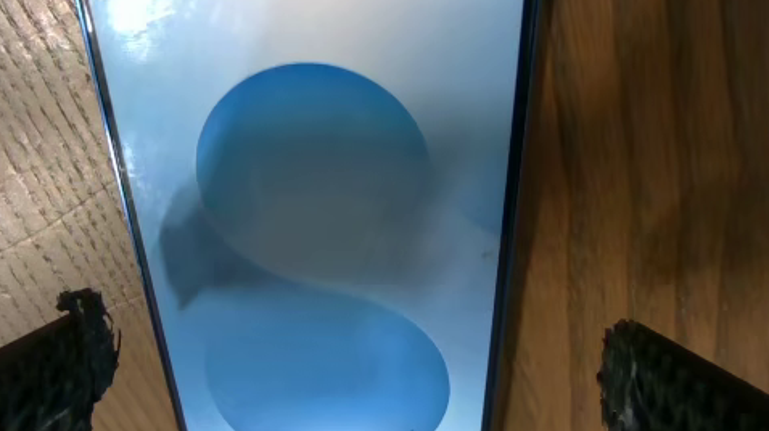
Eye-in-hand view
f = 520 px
Query: Shift needed to aim at the phone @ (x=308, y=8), excluding any forward motion? Answer in a sentence.
Result: To face the phone head-on, the hand should translate 0.7 centimetres left and 5.7 centimetres up.
Query: What forward distance along the tool axis separates the fingertips from the phone? Answer in a sentence.
Result: The gripper's remaining advance to be level with the phone is 1.7 centimetres.
